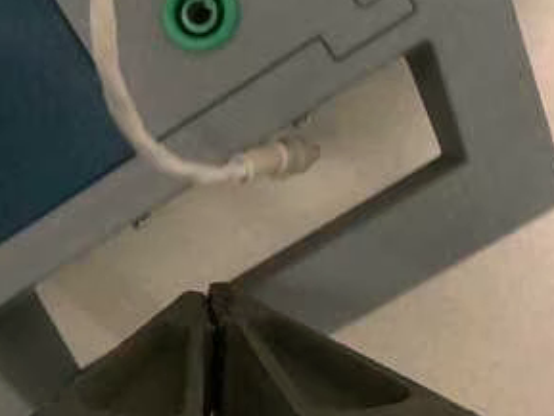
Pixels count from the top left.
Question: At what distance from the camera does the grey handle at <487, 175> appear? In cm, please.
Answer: Roughly 15.1 centimeters.

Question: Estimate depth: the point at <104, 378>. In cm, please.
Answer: Roughly 9.3 centimeters.

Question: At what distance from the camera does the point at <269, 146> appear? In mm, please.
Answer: Roughly 154 millimeters.

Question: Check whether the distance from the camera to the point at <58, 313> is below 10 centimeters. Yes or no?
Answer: No.

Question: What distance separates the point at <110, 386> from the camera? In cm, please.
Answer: Roughly 9.2 centimeters.

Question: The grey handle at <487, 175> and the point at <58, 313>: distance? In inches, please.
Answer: Roughly 5.7 inches.

